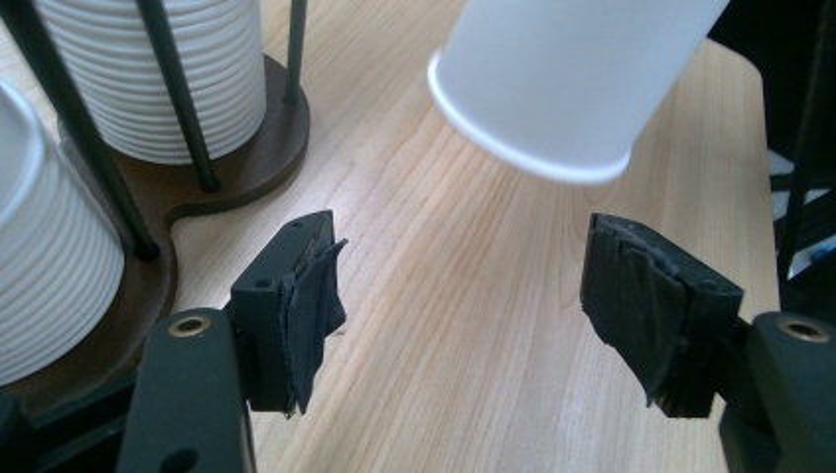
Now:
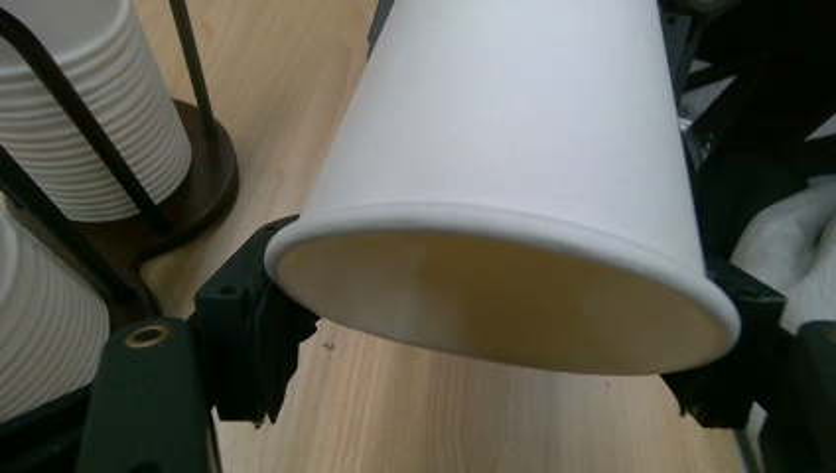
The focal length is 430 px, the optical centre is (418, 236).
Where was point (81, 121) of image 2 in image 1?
[160, 43]
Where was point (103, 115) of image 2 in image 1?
[186, 43]
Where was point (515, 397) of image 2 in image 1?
out of view
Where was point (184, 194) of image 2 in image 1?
[244, 156]
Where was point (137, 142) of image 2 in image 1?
[212, 85]
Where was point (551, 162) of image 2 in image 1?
out of view
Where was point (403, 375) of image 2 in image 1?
[427, 437]
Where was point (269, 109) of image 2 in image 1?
[357, 90]
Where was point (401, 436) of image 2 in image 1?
out of view
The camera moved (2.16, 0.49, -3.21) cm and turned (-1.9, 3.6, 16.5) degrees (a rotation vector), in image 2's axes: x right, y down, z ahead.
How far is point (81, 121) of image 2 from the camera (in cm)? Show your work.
Same point in image 1: (160, 43)
Lens distortion: small
With the camera's turn undone = (160, 43) rotated by (1.9, -3.6, -16.5) degrees = (68, 107)
Shift in y = 107 - 121 = -14 px
Pixels from centre = 107 - 236 = -129 px
Depth = (focal length * move down - pixels from centre * move ahead) / shift = (430 * 0.49 - (-129) * (-3.21)) / (-14) = (210.7 - 414.09) / (-14) = -203.39 / (-14) = 14.5 cm
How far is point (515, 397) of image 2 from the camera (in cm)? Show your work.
Same point in image 1: out of view, so can't triangulate
Estimated depth ≈ 20.4 cm
